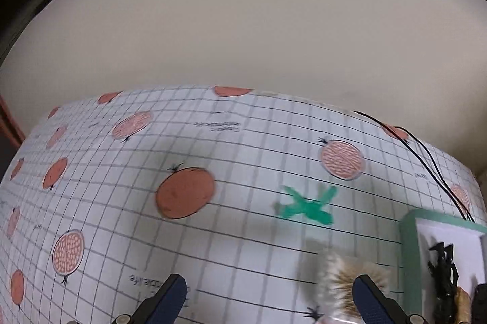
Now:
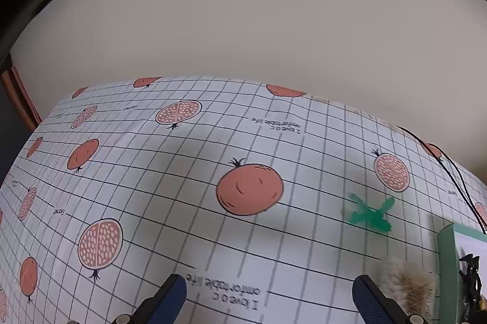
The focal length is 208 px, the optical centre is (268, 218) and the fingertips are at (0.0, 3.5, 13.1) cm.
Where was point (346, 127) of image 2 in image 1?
[291, 118]
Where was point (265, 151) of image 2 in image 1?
[202, 153]
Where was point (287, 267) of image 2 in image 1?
[215, 266]
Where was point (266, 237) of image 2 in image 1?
[196, 238]
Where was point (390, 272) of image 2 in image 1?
[327, 268]
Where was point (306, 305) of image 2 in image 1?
[235, 303]
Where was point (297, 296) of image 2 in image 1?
[225, 295]
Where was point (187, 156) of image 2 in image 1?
[134, 167]
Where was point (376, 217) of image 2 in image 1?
[313, 208]
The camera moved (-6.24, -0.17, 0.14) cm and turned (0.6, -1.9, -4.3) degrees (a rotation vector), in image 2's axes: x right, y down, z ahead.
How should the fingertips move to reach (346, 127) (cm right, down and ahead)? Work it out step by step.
Match in image 1: (291, 118)
Lens distortion: too large to triangulate
Depth ~ 27.1 cm
Right of the camera ~ 11.6 cm
Down from the camera ~ -13.6 cm
From the fingertips = (right, down, depth) - fingertips = (11.6, -13.6, 27.1) - (0.0, 3.5, 13.1) = (11.6, -17.1, 14.0) cm
Between the fingers? no
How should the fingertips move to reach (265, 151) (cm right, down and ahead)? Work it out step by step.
Match in image 1: (202, 153)
Lens distortion: too large to triangulate
Depth ~ 23.5 cm
Right of the camera ~ -0.3 cm
Down from the camera ~ -8.0 cm
From the fingertips = (right, down, depth) - fingertips = (-0.3, -8.0, 23.5) - (0.0, 3.5, 13.1) = (-0.3, -11.5, 10.4) cm
Between the fingers? no
